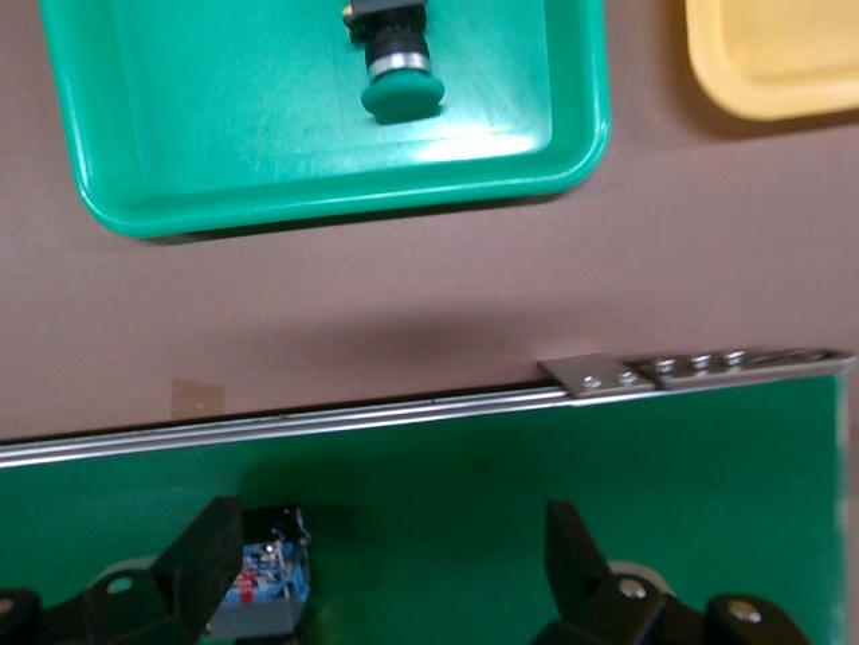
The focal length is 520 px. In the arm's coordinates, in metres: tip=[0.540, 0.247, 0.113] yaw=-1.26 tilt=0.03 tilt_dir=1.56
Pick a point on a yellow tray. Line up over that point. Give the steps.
Yellow tray: pixel (771, 59)
Going straight down, the gripper lands at: (409, 458)
Error right in the picture ≈ 0.176 m
Error up in the picture ≈ 0.176 m
Picture right, in the arm's axes = (cos(yaw), sin(yaw)) = (cos(-1.26), sin(-1.26)) = (0.306, -0.952)
Picture up, in the arm's axes = (-sin(yaw), cos(yaw)) = (0.952, 0.306)
Move = error right · picture right + error up · picture up = 0.176 · (0.306, -0.952) + 0.176 · (0.952, 0.306) = (0.221, -0.114) m
New position = tip + move = (0.540, 0.247) + (0.221, -0.114) = (0.761, 0.133) m
Distance to move = √(0.221² + (-0.114)²) = 0.249 m
Lined up before moving (within 0.02 m)? 0.249 ≥ 0.02, so no
